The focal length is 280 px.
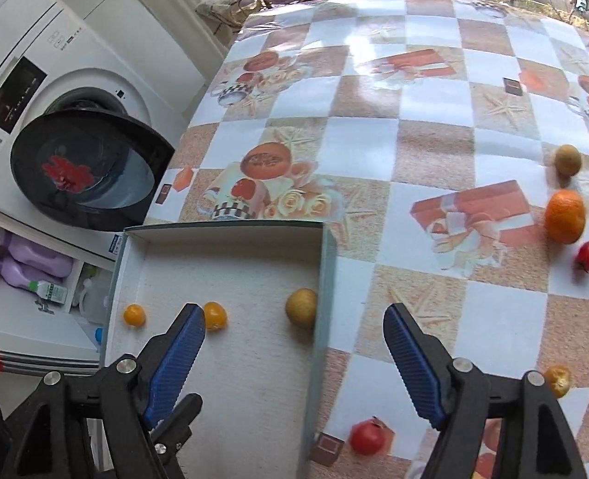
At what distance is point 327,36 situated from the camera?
29.1 centimetres

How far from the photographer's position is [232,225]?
206mm

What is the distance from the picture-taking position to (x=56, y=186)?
0.497 metres

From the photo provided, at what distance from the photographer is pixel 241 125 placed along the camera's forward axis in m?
0.286

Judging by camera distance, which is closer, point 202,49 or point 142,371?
point 142,371

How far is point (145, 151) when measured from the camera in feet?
1.655

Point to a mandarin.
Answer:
(565,217)

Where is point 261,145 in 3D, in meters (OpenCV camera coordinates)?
(-0.033, -0.091, 0.264)

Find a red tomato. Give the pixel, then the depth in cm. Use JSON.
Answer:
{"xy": [368, 437], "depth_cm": 13.7}

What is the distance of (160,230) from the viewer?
0.239 m

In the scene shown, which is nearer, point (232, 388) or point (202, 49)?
point (232, 388)

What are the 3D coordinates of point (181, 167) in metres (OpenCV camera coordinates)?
(-0.131, -0.083, 0.303)

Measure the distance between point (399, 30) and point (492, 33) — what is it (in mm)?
119

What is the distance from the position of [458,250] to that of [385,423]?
125 millimetres

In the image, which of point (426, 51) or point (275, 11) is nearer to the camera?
point (426, 51)

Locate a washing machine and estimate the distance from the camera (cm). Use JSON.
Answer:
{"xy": [84, 168], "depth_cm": 48.4}

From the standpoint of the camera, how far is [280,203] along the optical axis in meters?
0.234

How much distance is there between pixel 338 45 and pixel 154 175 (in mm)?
493

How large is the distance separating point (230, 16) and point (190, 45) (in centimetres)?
33.0

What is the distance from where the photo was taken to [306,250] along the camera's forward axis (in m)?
0.206
